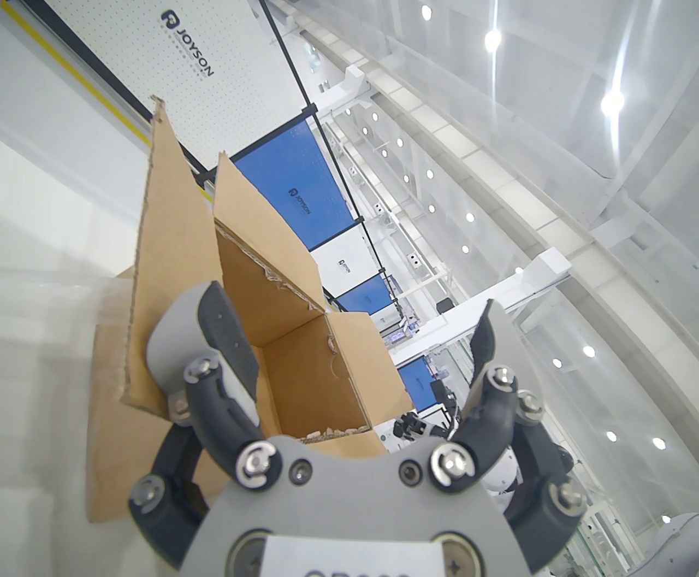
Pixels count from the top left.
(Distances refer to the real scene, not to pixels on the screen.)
Straight-line distance, the point at 468,168 to the point at 599,225: 10.3ft.
The estimated depth of the point at 599,225 from the camera is 17.1ft.
Comparing how far the point at 125,81 and the point at 386,206 are from the camera, the farther is the point at 386,206.
The point at 314,199 sits 9.1ft from the camera.
The depth of the point at 296,193 is 8.7ft.
The real-world distance between the point at 386,206 and the point at 125,81 is approximately 25.7ft.
From where the picture was taken, the point at 468,168 is about 21.5ft away.
As the crow flies, the point at 314,199 to the point at 296,193 is 0.7ft.
